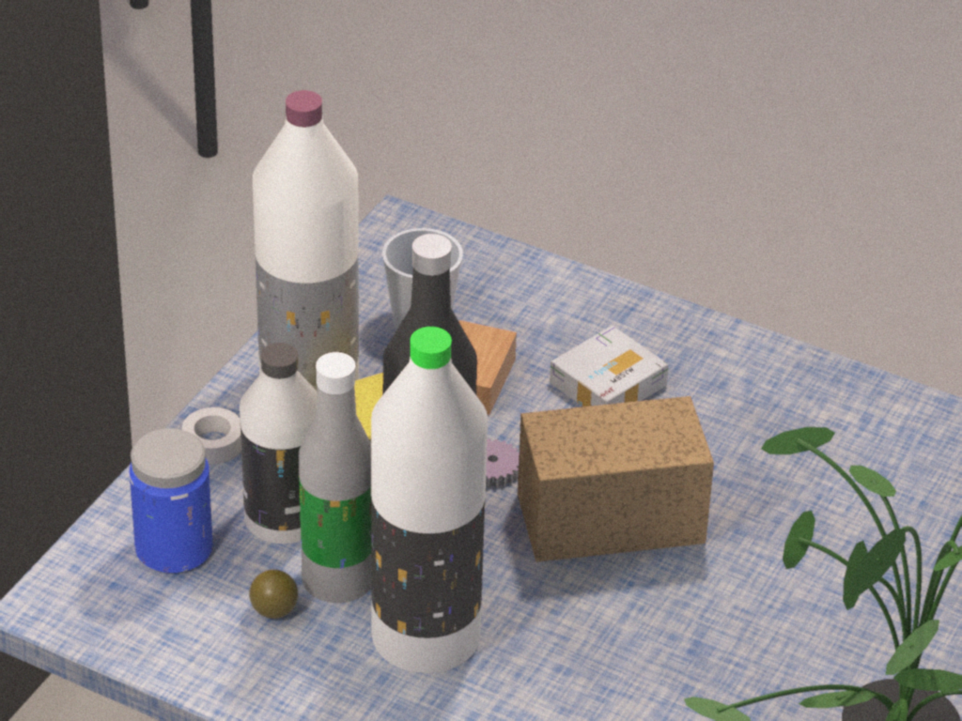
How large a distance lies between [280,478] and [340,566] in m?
0.091

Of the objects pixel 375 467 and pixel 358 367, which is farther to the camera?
pixel 358 367

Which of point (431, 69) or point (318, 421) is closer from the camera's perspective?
point (318, 421)

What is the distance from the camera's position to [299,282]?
96.04 inches

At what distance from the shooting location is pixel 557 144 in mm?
4017

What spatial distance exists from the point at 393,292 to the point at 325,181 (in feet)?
0.747

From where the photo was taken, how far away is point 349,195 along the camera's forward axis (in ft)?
7.891

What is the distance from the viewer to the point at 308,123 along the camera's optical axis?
7.770 feet

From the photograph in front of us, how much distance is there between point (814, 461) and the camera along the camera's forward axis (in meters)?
2.516

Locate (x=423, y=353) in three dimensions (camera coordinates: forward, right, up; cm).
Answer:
(213.6, -4.2, 0.5)

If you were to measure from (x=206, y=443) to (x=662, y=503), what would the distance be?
0.399m

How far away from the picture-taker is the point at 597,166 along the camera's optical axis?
13.057 feet

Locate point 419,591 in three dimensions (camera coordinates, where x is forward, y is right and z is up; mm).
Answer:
(2256, -48, -180)

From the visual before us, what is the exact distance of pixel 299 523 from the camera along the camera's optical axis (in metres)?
2.412

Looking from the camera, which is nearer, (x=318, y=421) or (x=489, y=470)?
(x=318, y=421)

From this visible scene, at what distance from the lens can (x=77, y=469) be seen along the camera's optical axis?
313.5cm

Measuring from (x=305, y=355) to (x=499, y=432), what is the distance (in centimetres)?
18.4
